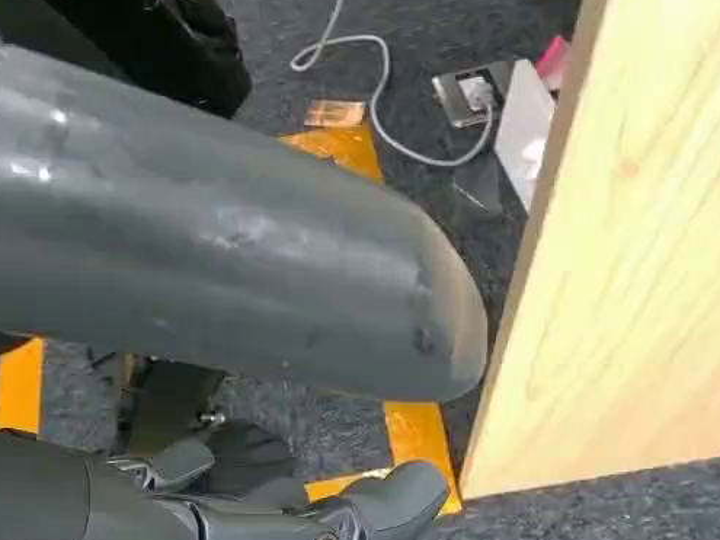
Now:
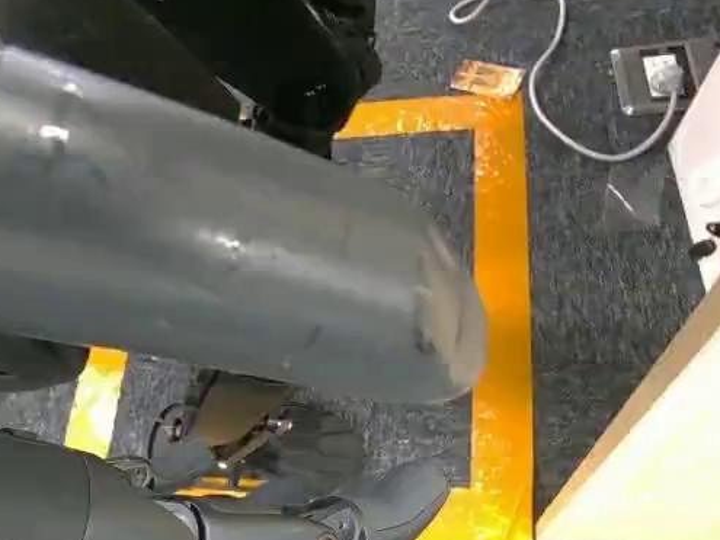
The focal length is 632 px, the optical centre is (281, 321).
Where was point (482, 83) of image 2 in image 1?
[331, 118]
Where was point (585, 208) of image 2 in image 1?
[440, 208]
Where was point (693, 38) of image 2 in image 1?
[493, 62]
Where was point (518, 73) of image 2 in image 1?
[360, 105]
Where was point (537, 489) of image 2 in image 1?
[452, 454]
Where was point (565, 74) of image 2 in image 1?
[399, 102]
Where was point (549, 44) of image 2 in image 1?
[380, 79]
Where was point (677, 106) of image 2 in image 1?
[493, 116]
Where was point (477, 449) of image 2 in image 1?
[393, 430]
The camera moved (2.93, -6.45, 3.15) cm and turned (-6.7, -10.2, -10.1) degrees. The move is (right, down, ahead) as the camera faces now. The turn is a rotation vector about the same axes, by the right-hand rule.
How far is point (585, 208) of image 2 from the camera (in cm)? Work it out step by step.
In image 1: (440, 208)
Lens distortion: small
Corrected for the turn = (440, 208) rotated by (6.7, 10.2, 10.1) degrees = (599, 163)
Disparity in y = 163 - 208 = -45 px
Pixels from centre = 163 - 321 = -158 px
Depth = (focal length * move down - pixels from centre * move ahead) / disparity = (632 * (-6.45) - (-158) * 3.15) / (-45) = (-4076.4 - (-497.7)) / (-45) = -3578.7 / (-45) = 79.5 cm
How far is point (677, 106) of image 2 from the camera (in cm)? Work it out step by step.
In image 1: (493, 116)
Lens distortion: small
Corrected for the turn = (493, 116) rotated by (6.7, 10.2, 10.1) degrees = (686, 66)
Disparity in y = 66 - 106 = -40 px
Pixels from centre = 66 - 321 = -255 px
Depth = (focal length * move down - pixels from centre * move ahead) / disparity = (632 * (-6.45) - (-255) * 3.15) / (-40) = (-4076.4 - (-803.25)) / (-40) = -3273.15 / (-40) = 81.8 cm
